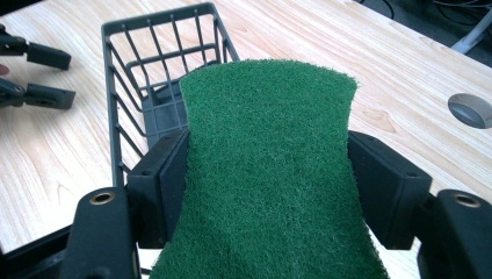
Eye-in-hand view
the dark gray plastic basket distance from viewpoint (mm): 188
